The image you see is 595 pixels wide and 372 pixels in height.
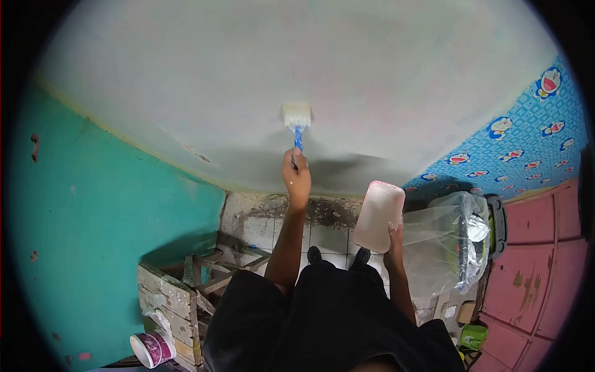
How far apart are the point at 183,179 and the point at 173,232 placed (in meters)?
0.374

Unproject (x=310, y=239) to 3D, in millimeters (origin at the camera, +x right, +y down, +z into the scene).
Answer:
(69, 376, 1509)

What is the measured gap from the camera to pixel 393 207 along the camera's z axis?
53.7 cm

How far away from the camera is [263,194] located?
1631 millimetres

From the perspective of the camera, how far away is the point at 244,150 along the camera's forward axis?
0.715 metres

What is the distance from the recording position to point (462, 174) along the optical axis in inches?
25.94

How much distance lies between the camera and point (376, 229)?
510mm

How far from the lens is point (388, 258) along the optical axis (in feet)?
1.489

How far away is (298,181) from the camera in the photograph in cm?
43.8

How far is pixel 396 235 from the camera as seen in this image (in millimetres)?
442

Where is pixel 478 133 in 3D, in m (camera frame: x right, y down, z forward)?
(0.511, -0.172, 0.350)

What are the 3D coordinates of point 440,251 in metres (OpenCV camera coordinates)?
(0.573, 0.241, 0.608)

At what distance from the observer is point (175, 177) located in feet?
3.316

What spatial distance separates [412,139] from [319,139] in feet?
0.969
